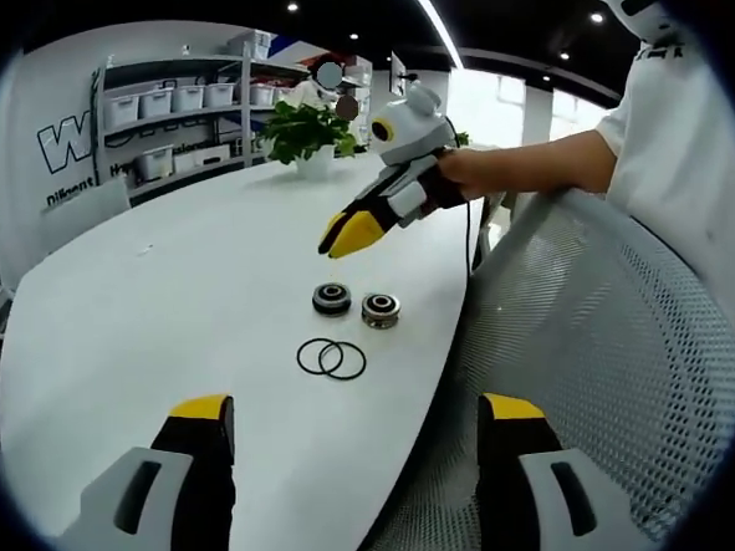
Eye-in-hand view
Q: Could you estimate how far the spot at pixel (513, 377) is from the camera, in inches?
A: about 6.9 in
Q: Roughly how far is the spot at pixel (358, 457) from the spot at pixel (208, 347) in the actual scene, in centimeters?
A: about 18.7 cm
